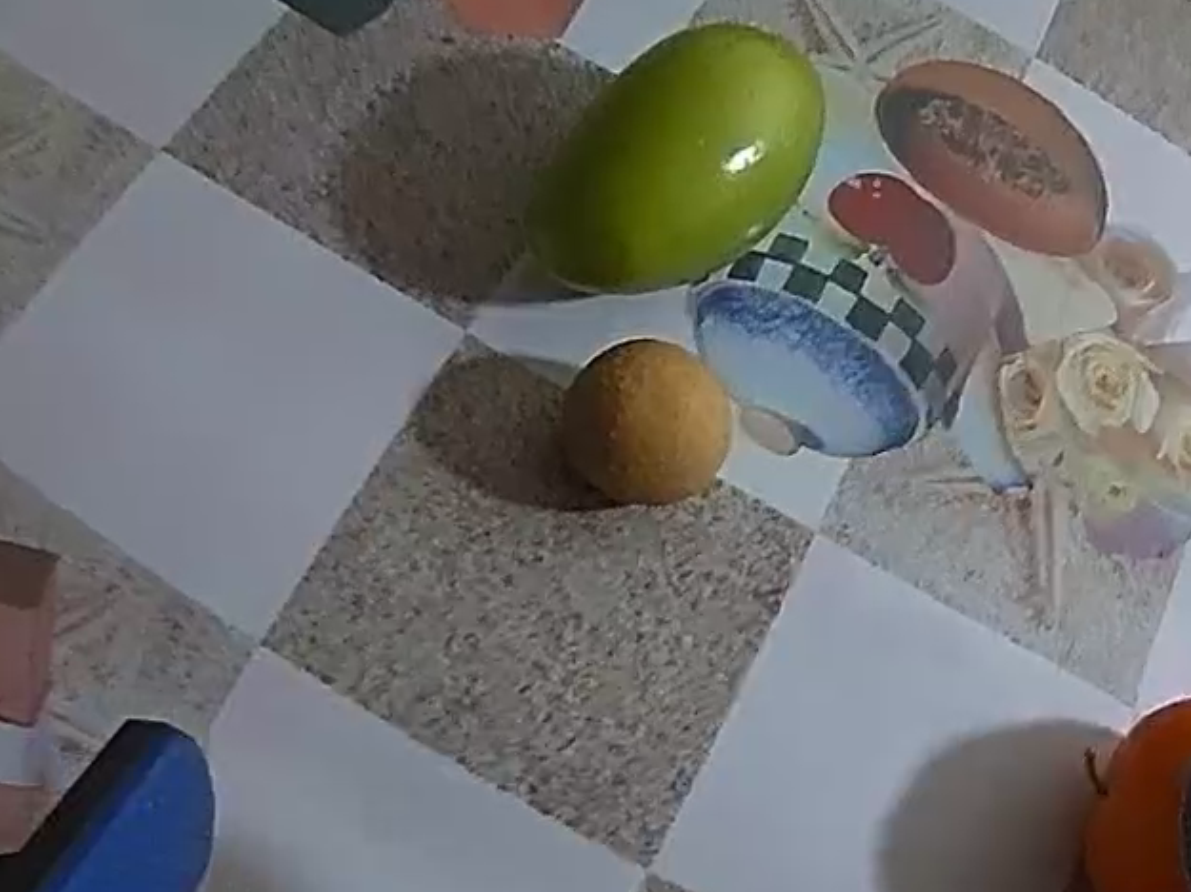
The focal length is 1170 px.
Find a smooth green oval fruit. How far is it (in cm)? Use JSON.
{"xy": [704, 134], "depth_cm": 17.6}
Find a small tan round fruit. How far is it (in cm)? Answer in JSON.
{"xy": [641, 416], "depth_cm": 16.8}
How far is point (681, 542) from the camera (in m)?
0.184
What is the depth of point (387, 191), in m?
0.197
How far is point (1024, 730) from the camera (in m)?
0.184
